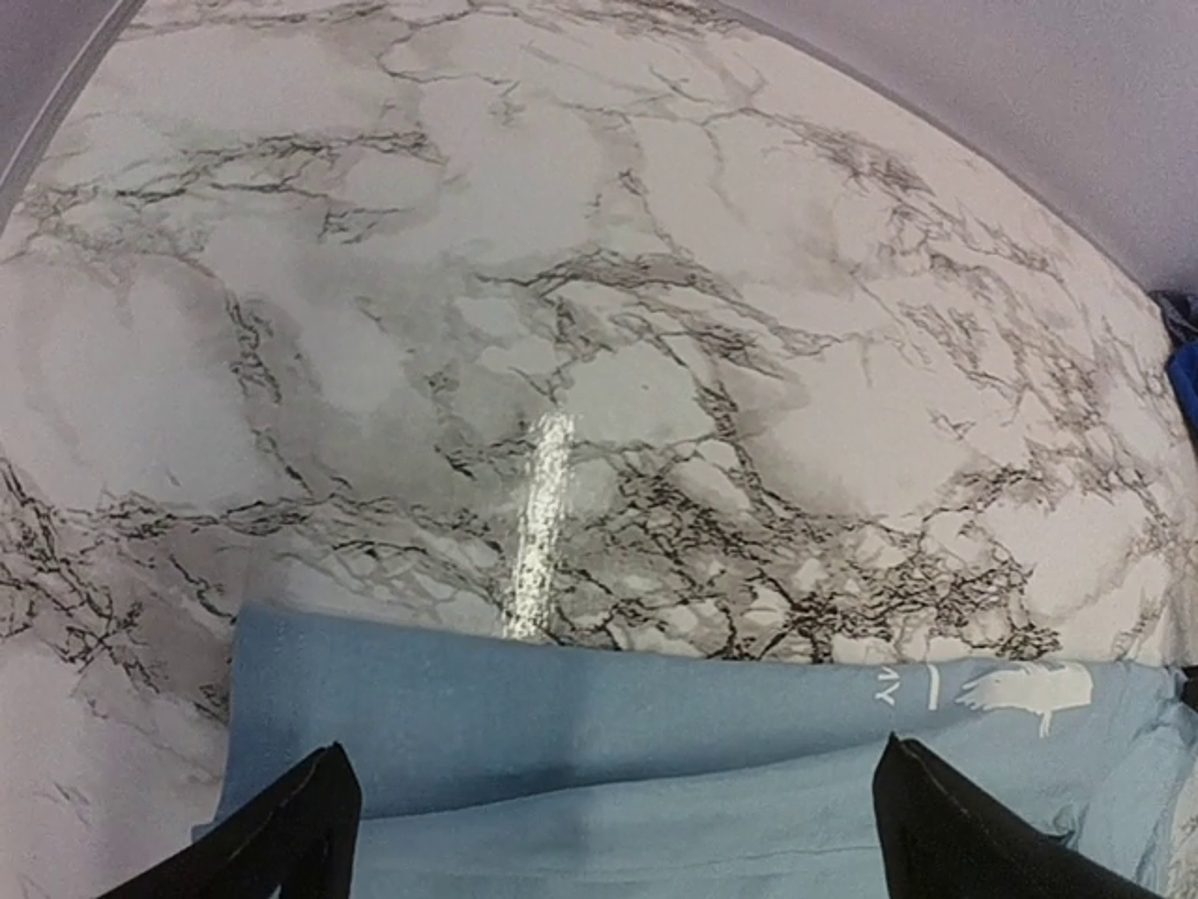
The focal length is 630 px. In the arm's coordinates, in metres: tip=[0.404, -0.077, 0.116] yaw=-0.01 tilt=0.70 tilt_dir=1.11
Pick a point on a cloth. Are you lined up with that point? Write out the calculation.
Cloth: pixel (526, 772)
Going straight down, the gripper lands at: (506, 692)
Error right in the picture ≈ 0.005 m
Error up in the picture ≈ -0.026 m
Picture right, in the arm's axes = (cos(yaw), sin(yaw)) = (cos(-0.01), sin(-0.01)) = (1.000, -0.010)
Picture up, in the arm's axes = (-sin(yaw), cos(yaw)) = (0.010, 1.000)
Move = error right × picture right + error up × picture up = 0.005 × (1.000, -0.010) + (-0.026) × (0.010, 1.000) = (0.005, -0.026) m
Goal = tip + move = (0.404, -0.077) + (0.005, -0.026) = (0.409, -0.103) m
Length of the move = √(0.005² + (-0.026)²) = 0.026 m
Lined up (within 0.02 m)? 0.026 ≥ 0.02, so no
